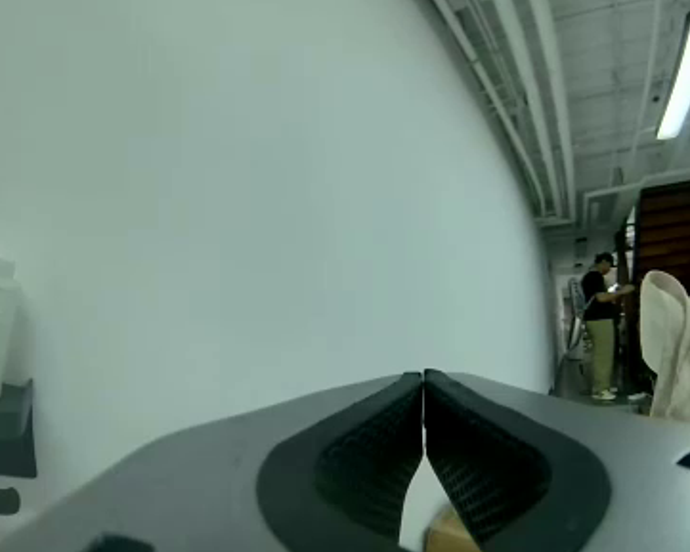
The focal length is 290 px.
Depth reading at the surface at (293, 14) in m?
Its depth is about 0.4 meters.
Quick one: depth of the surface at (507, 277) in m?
1.5 meters or so.
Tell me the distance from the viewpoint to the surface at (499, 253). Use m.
I'd estimate 1.4 meters.
